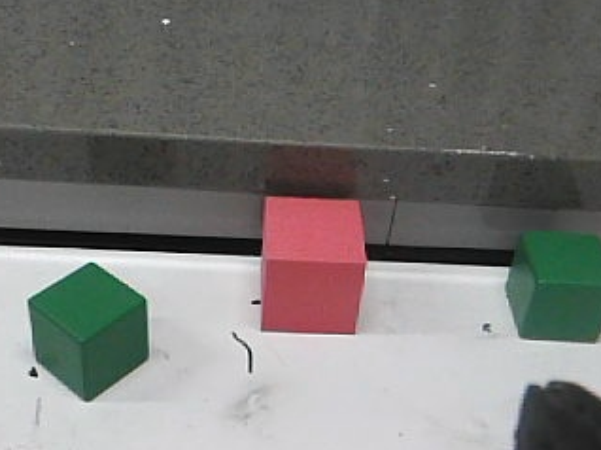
### would the pink cube located at (312,271) be more than 10 cm across
True or false?
false

### I'd like the distance from the camera to the pink cube located at (312,271).
53.8 cm

### I'm curious how long the pink cube located at (312,271) is.
8.2 cm

### Not the length, the width: how wide is the green cube located at (85,318)?
6.9 cm

### How far apart are the green cube located at (85,318) and the pink cube located at (312,271) in real space, point to point?
13.2 cm

